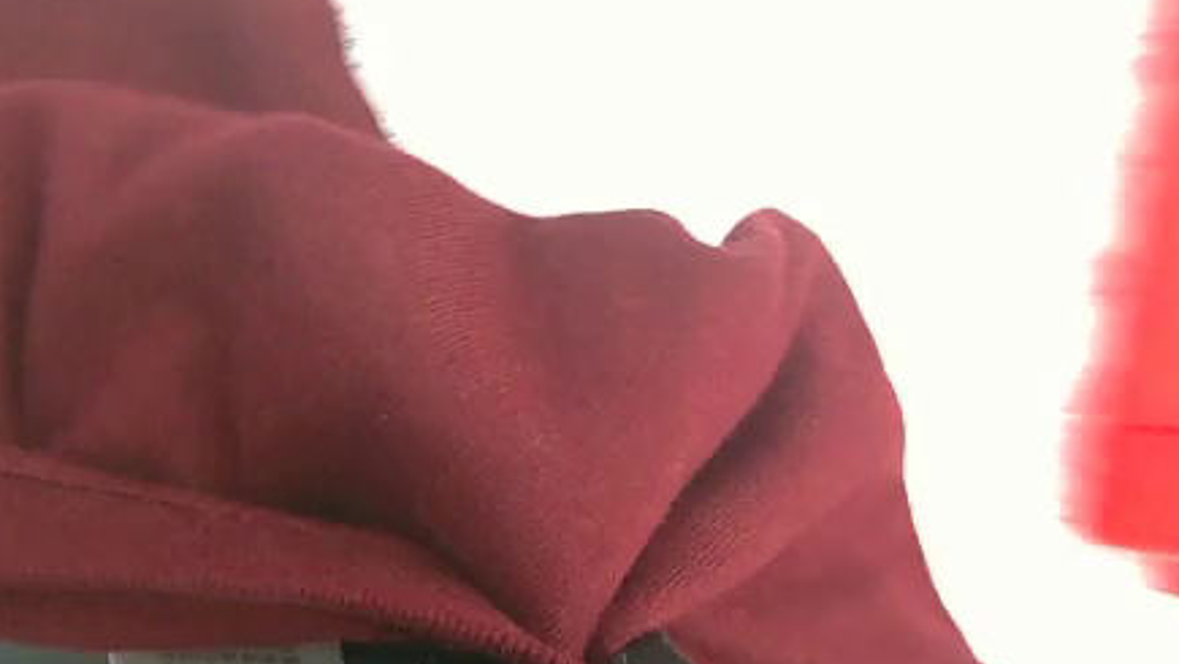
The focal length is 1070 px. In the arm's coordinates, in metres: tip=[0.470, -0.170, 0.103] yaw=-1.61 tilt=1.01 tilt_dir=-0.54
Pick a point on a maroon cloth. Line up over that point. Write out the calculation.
Maroon cloth: pixel (101, 348)
Going straight down, the gripper lands at: (281, 540)
Offset right in the picture ≈ -0.051 m
Offset up in the picture ≈ 0.034 m
Picture right, in the arm's axes = (cos(yaw), sin(yaw)) = (cos(-1.61), sin(-1.61)) = (-0.039, -0.999)
Picture up, in the arm's axes = (-sin(yaw), cos(yaw)) = (0.999, -0.039)
Move = offset right × picture right + offset up × picture up = -0.051 × (-0.039, -0.999) + 0.034 × (0.999, -0.039) = (0.036, 0.050) m
Target = tip + move = (0.470, -0.170) + (0.036, 0.050) = (0.506, -0.120) m
Length of the move = √(0.036² + 0.050²) = 0.062 m
Already lined up (within 0.02 m)? 0.062 ≥ 0.02, so no
